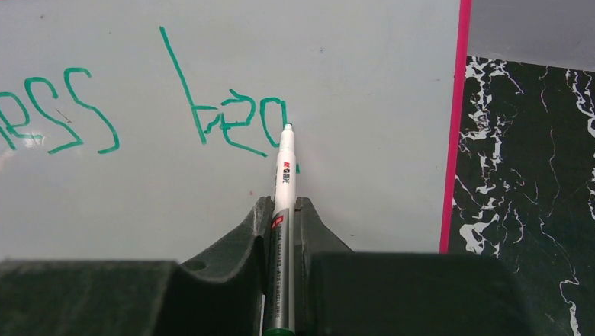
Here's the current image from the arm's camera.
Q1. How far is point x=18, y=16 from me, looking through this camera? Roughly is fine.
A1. ~17 cm

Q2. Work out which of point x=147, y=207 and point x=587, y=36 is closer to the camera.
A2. point x=147, y=207

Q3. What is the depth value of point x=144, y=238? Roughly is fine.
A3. ~23 cm

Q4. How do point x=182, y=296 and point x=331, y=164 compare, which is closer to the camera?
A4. point x=182, y=296

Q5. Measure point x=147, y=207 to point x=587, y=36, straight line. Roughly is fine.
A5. ~56 cm

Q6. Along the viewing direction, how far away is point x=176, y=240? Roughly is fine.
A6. ~23 cm

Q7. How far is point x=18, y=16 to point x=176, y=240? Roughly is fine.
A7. ~16 cm

